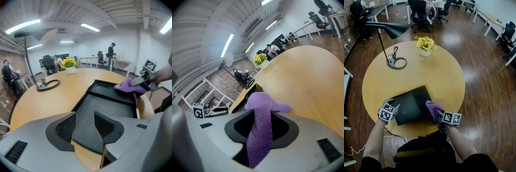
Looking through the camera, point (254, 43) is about 13 feet away.
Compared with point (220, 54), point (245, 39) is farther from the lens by 2 feet.
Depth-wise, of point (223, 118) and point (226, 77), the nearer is point (223, 118).
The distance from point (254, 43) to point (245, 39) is 4 feet.
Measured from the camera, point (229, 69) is 10 feet away.
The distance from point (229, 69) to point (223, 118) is 12 feet.
